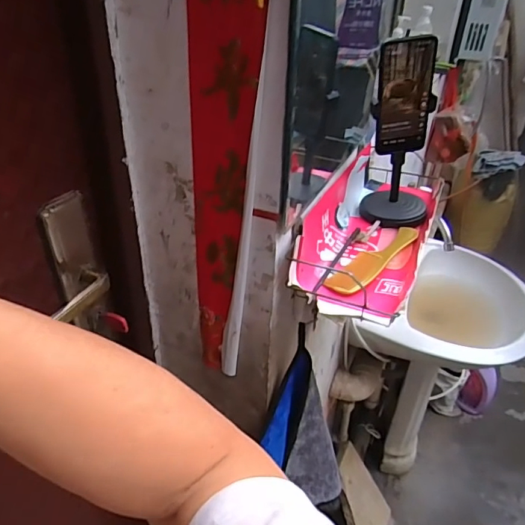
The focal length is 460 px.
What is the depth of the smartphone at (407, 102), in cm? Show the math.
Edge pixels: (408, 36), (404, 152)
True span across the line of sight ~ 16.6 cm
Apparent span = sqrt((408 - 404)**2 + (152 - 36)**2) = 116 px
Distance = focal length * true span / apparent span = 460 * 16.6 / 116 = 65.8 cm
